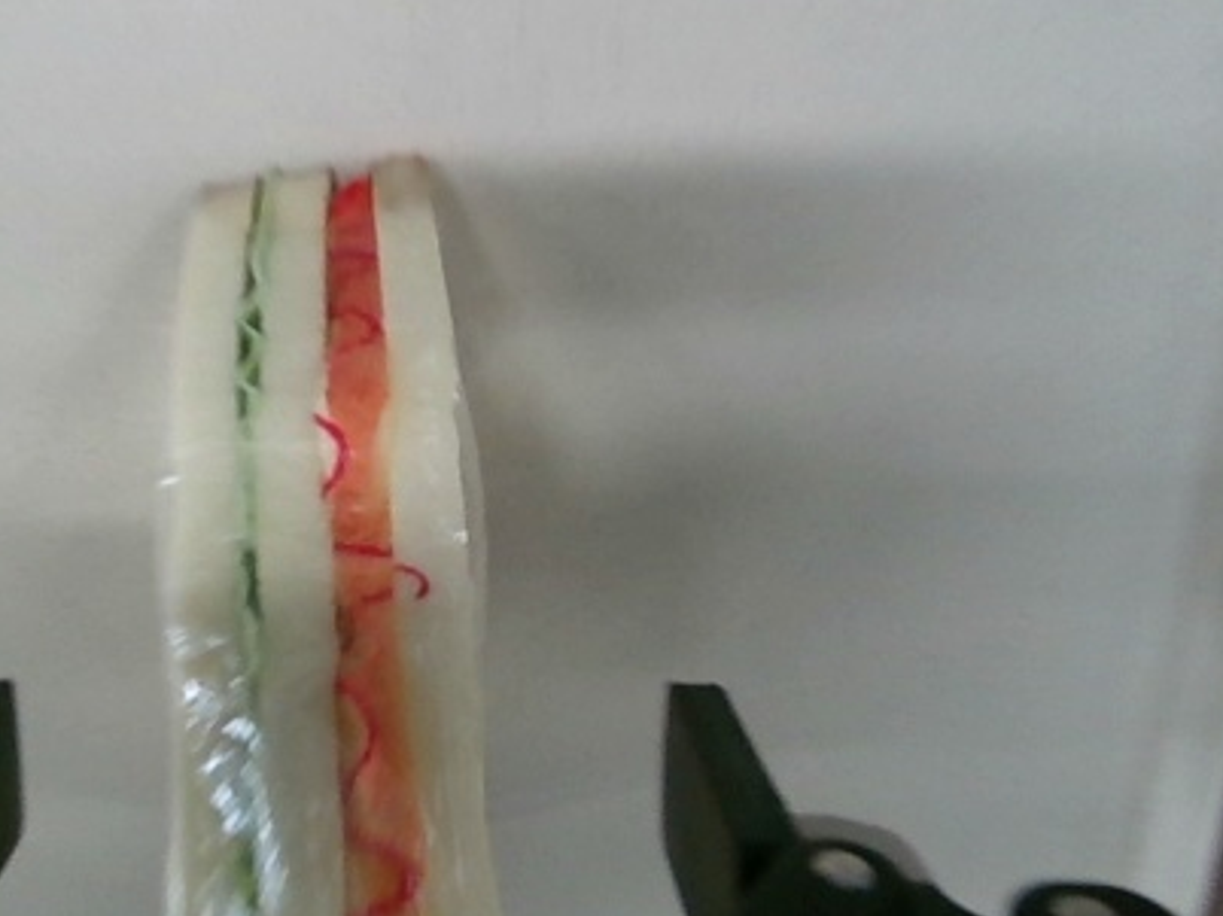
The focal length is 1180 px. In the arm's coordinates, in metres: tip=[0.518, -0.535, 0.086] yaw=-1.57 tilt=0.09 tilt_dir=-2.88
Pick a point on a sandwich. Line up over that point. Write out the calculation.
Sandwich: at (339, 558)
Spot straight below the gripper: (353, 659)
Error right in the image ≈ -0.002 m
Error up in the image ≈ 0.012 m
Image right, in the arm's axes = (cos(yaw), sin(yaw)) = (cos(-1.57), sin(-1.57)) = (0.001, -1.000)
Image up, in the arm's axes = (-sin(yaw), cos(yaw)) = (1.000, 0.001)
Move = error right × image right + error up × image up = -0.002 × (0.001, -1.000) + 0.012 × (1.000, 0.001) = (0.012, 0.002) m
Goal = tip + move = (0.518, -0.535) + (0.012, 0.002) = (0.530, -0.533) m
Distance to move = √(0.012² + 0.002²) = 0.012 m
Lined up before moving (within 0.02 m)? 0.012 < 0.02, so yes
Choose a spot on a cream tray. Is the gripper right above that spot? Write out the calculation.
Cream tray: at (917, 287)
Spot straight below the gripper: (353, 659)
Error right in the image ≈ 0.116 m
Error up in the image ≈ 0.038 m
Image right, in the arm's axes = (cos(yaw), sin(yaw)) = (cos(-1.57), sin(-1.57)) = (0.001, -1.000)
Image up, in the arm's axes = (-sin(yaw), cos(yaw)) = (1.000, 0.001)
Move = error right × image right + error up × image up = 0.116 × (0.001, -1.000) + 0.038 × (1.000, 0.001) = (0.038, -0.116) m
Goal = tip + move = (0.518, -0.535) + (0.038, -0.116) = (0.556, -0.651) m
Distance to move = √(0.038² + (-0.116)²) = 0.122 m
Lined up (within 0.02 m)? 0.122 ≥ 0.02, so no
